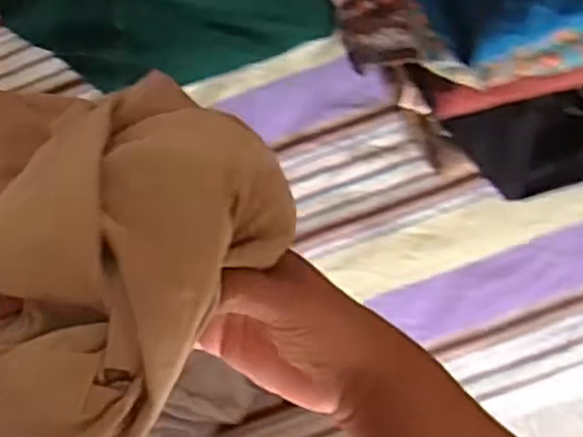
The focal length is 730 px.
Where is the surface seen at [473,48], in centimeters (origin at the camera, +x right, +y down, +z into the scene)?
(13.8, -13.4, 60.4)

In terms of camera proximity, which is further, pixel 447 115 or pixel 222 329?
pixel 447 115

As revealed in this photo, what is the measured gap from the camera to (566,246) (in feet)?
2.622

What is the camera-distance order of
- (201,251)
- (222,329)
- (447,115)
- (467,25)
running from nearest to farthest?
1. (201,251)
2. (222,329)
3. (467,25)
4. (447,115)

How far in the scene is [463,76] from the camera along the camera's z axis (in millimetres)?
659

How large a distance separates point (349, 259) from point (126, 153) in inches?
19.61

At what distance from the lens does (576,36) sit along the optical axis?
0.638 m

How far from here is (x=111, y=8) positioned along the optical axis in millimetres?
731

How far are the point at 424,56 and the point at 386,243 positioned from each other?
0.219m

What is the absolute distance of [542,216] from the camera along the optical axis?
31.43 inches

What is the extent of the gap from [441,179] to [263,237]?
0.490 meters

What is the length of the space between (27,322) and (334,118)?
54.1cm

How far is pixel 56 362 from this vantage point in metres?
0.291

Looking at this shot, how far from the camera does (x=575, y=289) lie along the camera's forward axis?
2.622 feet

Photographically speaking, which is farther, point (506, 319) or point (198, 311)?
point (506, 319)

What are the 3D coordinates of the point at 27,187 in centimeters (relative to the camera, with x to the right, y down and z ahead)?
(-11.2, -1.3, 29.5)

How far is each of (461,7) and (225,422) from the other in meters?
0.445

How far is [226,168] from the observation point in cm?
30.8

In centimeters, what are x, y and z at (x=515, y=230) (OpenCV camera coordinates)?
(22.0, 1.1, 79.6)

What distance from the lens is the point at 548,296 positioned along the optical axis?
795 mm

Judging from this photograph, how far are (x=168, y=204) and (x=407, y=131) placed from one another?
545 mm

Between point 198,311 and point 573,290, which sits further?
point 573,290

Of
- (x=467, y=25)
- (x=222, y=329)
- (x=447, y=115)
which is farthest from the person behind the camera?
(x=447, y=115)
